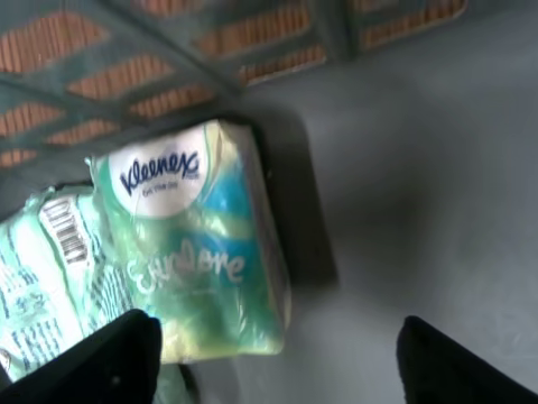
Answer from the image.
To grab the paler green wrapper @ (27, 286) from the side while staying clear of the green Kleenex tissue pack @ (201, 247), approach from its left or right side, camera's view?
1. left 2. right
1.
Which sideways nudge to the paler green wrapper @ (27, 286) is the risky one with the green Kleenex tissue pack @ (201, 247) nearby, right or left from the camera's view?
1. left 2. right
2.
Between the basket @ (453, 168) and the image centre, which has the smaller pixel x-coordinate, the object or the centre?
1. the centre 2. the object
1.
